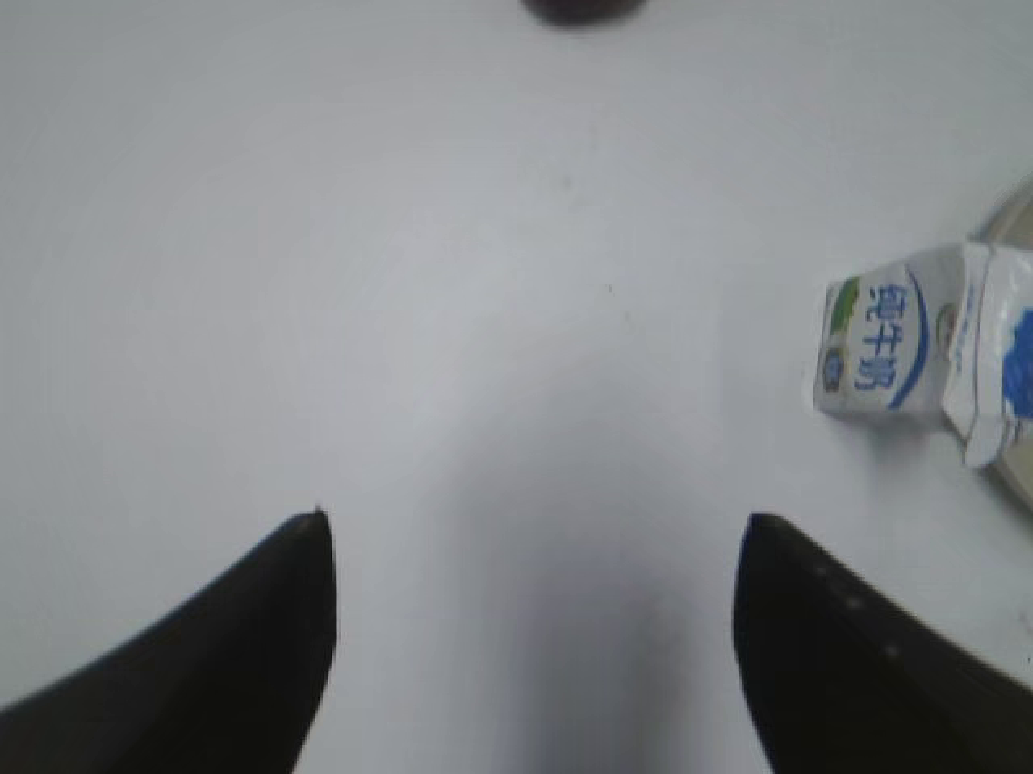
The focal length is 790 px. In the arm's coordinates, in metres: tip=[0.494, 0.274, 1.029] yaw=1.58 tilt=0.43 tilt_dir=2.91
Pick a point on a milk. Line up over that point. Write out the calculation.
Milk: pixel (906, 349)
Spot straight below the gripper: (468, 466)
Gap right in the picture: about 0.166 m
Gap up in the picture: about 0.052 m
Picture right, in the arm's axes = (cos(yaw), sin(yaw)) = (cos(1.58), sin(1.58)) = (-0.009, 1.000)
Picture up, in the arm's axes = (-sin(yaw), cos(yaw)) = (-1.000, -0.009)
Move = gap right * picture right + gap up * picture up = 0.166 * (-0.009, 1.000) + 0.052 * (-1.000, -0.009) = (-0.053, 0.166) m
New position = tip + move = (0.494, 0.274) + (-0.053, 0.166) = (0.441, 0.440) m
Length of the move = sqrt((-0.053)^2 + 0.166^2) = 0.174 m
Lined up before the move (within 0.02 m)? 0.174 >= 0.02, so no
